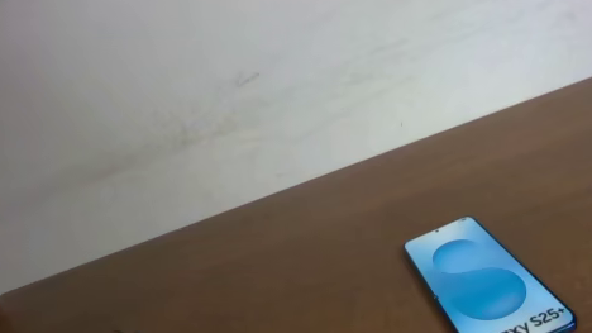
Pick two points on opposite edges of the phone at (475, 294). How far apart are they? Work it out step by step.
True size ≈ 7.3 cm
Edges: (445, 313), (522, 266)
Size in the image = √((522 - 445)² + (313 - 266)²) = 90 px
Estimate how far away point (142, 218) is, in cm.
63.9
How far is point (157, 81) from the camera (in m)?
0.55
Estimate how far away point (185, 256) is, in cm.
56.1
